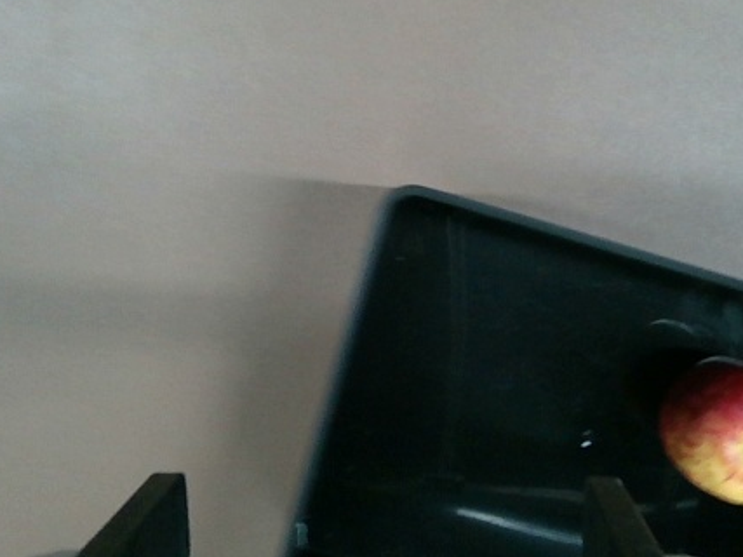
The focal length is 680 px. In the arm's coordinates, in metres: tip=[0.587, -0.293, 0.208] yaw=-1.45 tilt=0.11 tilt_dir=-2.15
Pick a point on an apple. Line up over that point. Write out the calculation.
Apple: at (738, 425)
Going straight down, the gripper lands at: (377, 309)
Gap right in the picture ≈ 0.182 m
Gap up in the picture ≈ -0.054 m
Picture right, in the arm's axes = (cos(yaw), sin(yaw)) = (cos(-1.45), sin(-1.45)) = (0.121, -0.993)
Picture up, in the arm's axes = (-sin(yaw), cos(yaw)) = (0.993, 0.121)
Move = gap right × picture right + gap up × picture up = 0.182 × (0.121, -0.993) + (-0.054) × (0.993, 0.121) = (-0.032, -0.187) m
New position = tip + move = (0.587, -0.293) + (-0.032, -0.187) = (0.555, -0.480) m
Length of the move = √((-0.032)² + (-0.187)²) = 0.190 m
Lined up already (within 0.02 m)? 0.190 ≥ 0.02, so no
